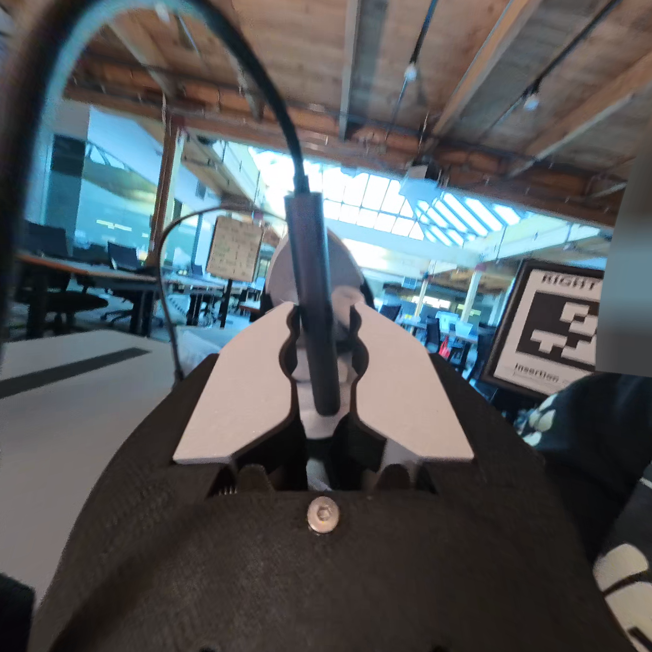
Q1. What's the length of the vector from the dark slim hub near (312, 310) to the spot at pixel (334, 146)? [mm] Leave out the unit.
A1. 4687

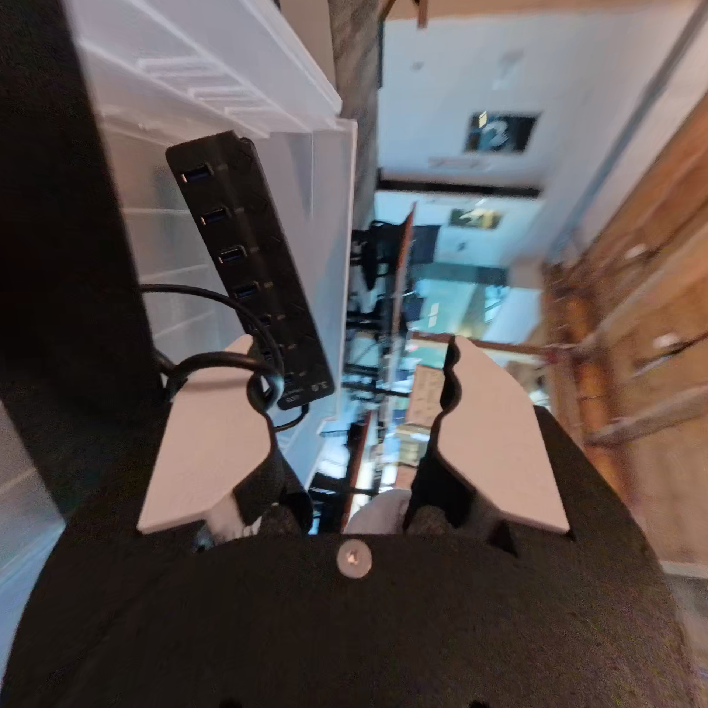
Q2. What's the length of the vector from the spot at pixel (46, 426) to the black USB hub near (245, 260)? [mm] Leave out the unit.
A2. 119

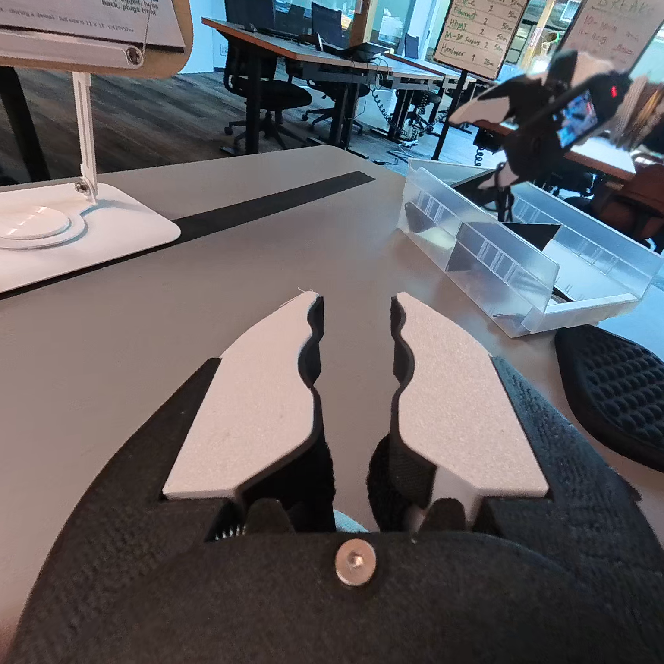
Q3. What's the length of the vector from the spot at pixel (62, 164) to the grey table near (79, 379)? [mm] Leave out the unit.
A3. 2386

